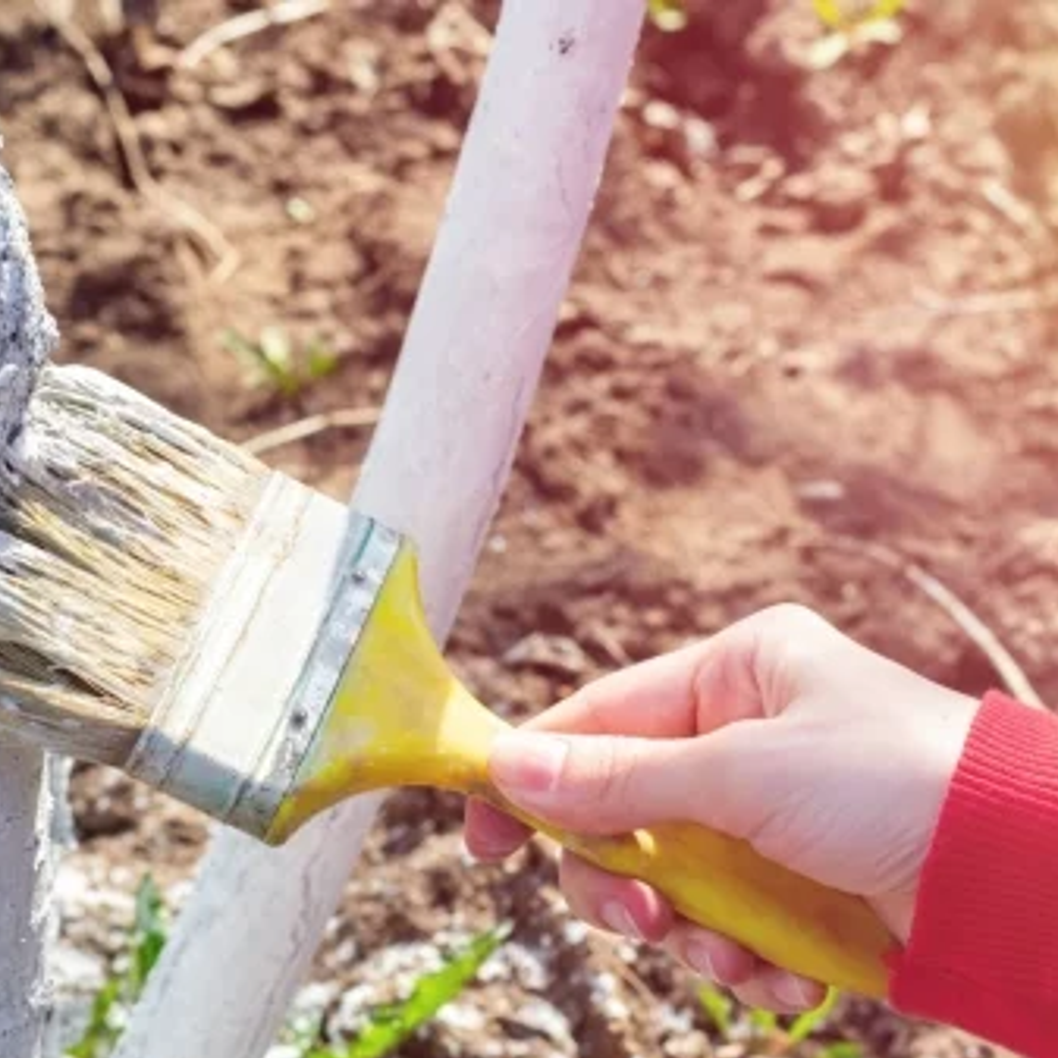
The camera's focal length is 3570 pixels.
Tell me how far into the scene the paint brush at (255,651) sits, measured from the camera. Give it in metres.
0.803m.
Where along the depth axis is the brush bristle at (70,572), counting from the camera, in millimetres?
795mm.
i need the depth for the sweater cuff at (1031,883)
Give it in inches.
32.9in.
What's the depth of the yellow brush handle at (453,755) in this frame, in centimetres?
83.1cm.
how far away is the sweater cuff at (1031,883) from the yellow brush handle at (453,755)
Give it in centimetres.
13.9cm.
